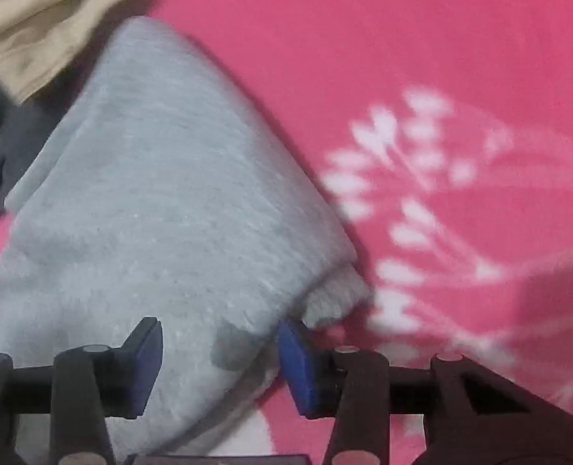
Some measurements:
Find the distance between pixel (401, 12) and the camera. 209 mm.
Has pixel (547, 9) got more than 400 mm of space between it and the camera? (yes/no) No.
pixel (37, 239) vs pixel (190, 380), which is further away Pixel (37, 239).
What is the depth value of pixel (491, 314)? 172 mm.
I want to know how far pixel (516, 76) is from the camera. 175 mm.
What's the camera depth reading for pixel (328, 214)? 197 mm.
